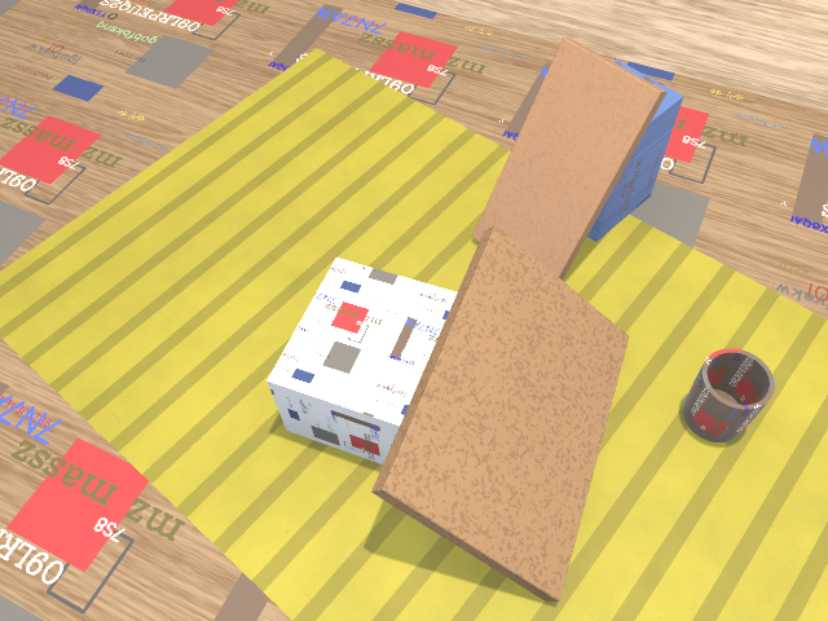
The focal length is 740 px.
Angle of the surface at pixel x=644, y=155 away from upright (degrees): 0
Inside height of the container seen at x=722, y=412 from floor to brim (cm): 3.5
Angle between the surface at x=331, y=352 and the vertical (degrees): 90
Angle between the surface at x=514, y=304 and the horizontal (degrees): 37
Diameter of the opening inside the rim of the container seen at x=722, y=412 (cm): 2.8
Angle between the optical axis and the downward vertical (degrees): 35
